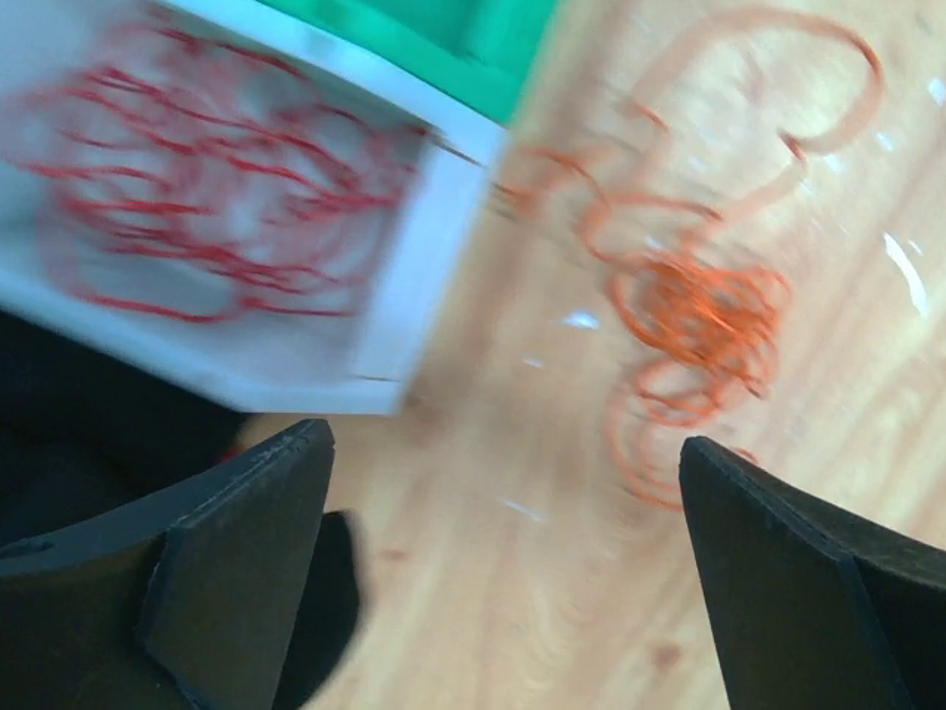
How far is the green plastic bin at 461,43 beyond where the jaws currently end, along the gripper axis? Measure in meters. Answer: Approximately 0.145 m.
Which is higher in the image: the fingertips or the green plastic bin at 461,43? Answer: In the image, the green plastic bin at 461,43 appears higher than the fingertips.
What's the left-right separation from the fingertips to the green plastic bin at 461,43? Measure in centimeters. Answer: My estimate is 1.8 cm to the left.
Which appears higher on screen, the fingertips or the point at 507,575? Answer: In the image, the fingertips appear higher than the point at 507,575.
